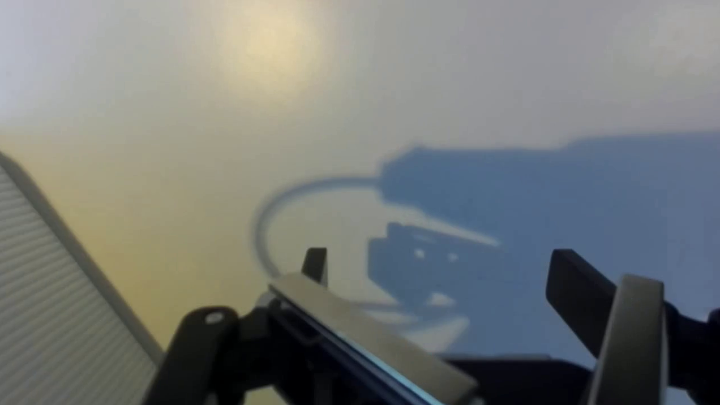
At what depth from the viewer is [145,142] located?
276 millimetres

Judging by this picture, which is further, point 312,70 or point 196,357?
point 312,70

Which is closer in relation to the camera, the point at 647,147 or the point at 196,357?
the point at 196,357

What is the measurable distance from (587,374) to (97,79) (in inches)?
11.95

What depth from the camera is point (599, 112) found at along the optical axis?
0.255 m

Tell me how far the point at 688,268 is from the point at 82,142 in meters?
0.414

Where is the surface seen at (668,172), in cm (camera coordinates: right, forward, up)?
(19.5, 26.2, 1.9)

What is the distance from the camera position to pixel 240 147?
0.896 feet

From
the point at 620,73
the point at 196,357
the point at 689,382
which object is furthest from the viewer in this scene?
the point at 620,73

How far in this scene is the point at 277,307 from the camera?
0.363 ft

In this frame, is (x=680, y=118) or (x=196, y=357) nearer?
(x=196, y=357)

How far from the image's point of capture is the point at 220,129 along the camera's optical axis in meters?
0.271

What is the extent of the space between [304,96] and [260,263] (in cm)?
12.0

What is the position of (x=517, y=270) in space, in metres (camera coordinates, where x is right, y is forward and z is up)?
(0.108, 0.285, -0.047)

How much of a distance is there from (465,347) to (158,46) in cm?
29.0

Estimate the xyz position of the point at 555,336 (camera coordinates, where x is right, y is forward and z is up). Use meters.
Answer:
(0.140, 0.296, -0.096)

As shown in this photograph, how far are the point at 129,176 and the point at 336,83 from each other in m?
0.154

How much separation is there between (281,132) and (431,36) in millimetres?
110

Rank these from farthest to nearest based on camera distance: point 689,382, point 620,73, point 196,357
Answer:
point 620,73 → point 689,382 → point 196,357

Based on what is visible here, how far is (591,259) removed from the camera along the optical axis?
0.918 ft

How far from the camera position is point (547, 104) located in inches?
10.06

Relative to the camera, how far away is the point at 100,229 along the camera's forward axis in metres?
0.295

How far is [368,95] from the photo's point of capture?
26.0cm
